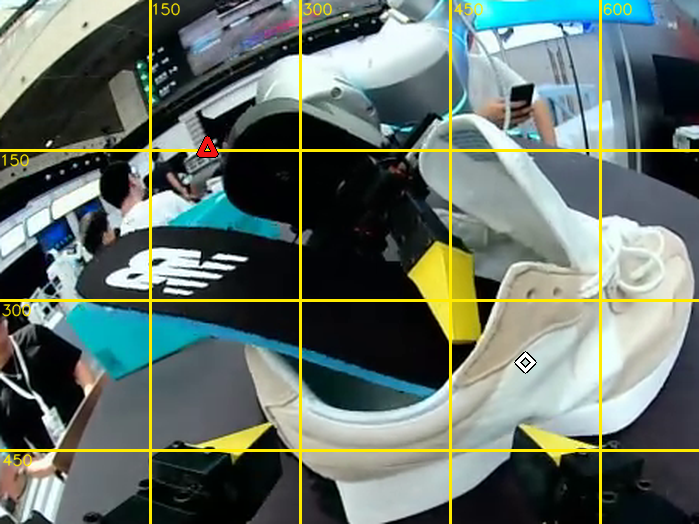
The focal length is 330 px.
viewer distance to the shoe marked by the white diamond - 97 millimetres
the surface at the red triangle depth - 5870 millimetres
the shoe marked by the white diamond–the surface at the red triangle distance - 6908 millimetres
